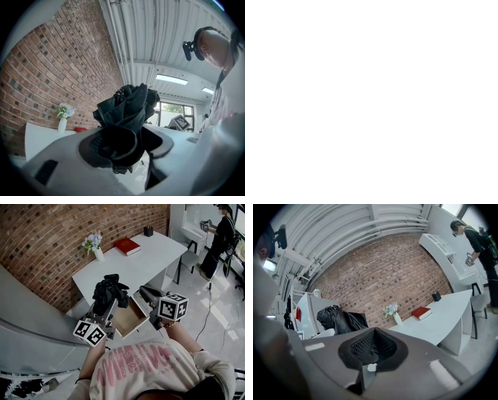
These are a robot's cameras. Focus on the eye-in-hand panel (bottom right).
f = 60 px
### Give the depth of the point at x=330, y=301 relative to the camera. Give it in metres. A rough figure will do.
0.73

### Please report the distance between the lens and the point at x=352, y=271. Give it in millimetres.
1018

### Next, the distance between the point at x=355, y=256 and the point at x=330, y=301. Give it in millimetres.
1048

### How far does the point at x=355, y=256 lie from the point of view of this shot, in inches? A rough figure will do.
42

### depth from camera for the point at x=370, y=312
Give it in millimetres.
897

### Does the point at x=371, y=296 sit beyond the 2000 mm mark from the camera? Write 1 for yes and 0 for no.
0

